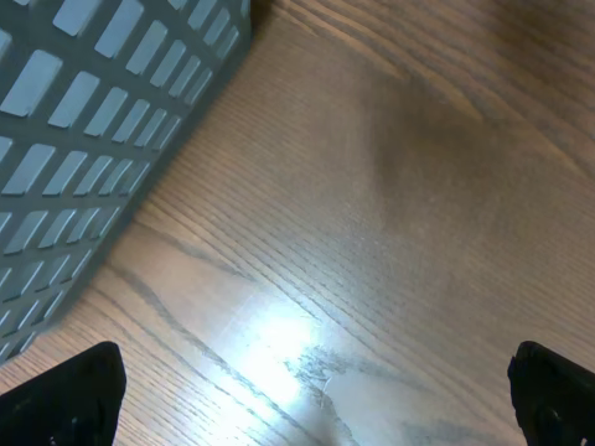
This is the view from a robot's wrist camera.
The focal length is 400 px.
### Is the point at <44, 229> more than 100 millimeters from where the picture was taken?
yes

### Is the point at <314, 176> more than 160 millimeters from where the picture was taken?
yes

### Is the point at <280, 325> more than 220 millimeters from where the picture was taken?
yes

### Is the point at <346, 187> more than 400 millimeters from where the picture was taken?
no

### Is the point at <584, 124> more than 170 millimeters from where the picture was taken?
yes

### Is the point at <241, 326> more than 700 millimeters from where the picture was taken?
no

